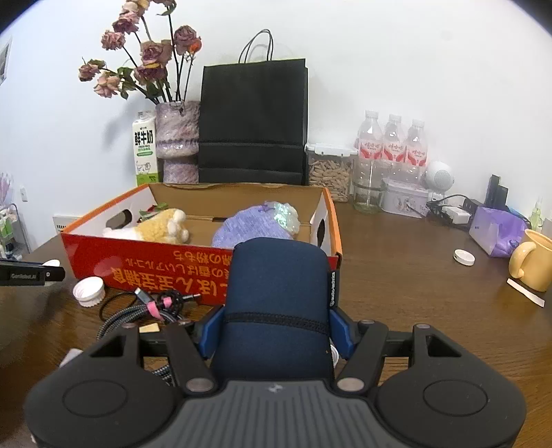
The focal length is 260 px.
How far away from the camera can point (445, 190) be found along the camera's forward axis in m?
0.555

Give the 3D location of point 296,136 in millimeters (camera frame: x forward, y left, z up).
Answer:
(522, -44, 246)

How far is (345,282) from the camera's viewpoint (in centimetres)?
30.1

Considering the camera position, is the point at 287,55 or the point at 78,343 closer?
the point at 78,343

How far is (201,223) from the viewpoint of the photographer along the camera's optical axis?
440 mm

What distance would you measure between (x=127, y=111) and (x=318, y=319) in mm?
915

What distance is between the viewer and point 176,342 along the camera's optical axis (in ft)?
0.256

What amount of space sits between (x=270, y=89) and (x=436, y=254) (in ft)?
1.552

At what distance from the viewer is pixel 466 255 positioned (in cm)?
34.8

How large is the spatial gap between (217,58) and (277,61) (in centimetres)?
22.7

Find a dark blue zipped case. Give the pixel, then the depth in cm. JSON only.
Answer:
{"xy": [278, 310], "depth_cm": 10.8}

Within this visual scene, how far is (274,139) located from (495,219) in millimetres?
501

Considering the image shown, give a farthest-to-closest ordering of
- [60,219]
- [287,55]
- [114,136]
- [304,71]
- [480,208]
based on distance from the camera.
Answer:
[60,219] → [114,136] → [287,55] → [304,71] → [480,208]

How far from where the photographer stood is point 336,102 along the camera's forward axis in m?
0.569

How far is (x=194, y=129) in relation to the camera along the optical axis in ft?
1.903

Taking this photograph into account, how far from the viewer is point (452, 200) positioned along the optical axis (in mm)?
586

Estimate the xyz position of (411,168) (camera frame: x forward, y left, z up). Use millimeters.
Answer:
(555, -334, 199)

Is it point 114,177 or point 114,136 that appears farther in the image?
point 114,177
